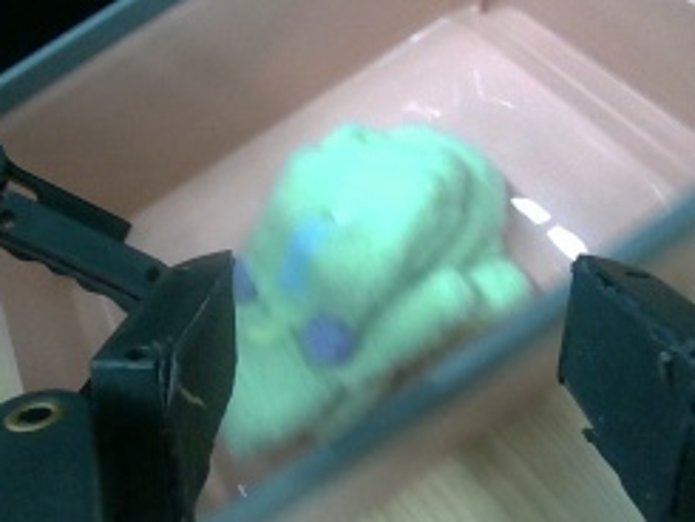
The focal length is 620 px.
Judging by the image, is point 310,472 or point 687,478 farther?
point 310,472

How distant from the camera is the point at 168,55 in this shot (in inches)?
9.75

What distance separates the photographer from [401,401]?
0.13 metres

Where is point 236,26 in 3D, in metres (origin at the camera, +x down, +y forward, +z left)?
(-0.096, 0.255, 0.046)

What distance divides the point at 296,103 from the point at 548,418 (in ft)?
0.59

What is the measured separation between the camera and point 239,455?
212 millimetres

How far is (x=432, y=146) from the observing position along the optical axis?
0.21 metres

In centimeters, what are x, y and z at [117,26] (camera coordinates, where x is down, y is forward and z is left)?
(-8.8, 23.3, 8.7)

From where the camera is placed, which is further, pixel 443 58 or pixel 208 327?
pixel 443 58

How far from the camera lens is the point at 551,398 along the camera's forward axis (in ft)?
0.67

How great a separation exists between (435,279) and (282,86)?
0.448 ft

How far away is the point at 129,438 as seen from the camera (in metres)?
0.07

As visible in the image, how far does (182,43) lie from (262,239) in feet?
0.31

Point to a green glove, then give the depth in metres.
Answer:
(378,259), 0.190 metres

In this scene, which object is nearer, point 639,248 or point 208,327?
point 208,327

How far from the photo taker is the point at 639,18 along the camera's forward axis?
230mm

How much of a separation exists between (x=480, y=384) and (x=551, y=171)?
0.14 metres

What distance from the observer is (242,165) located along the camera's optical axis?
0.29 metres
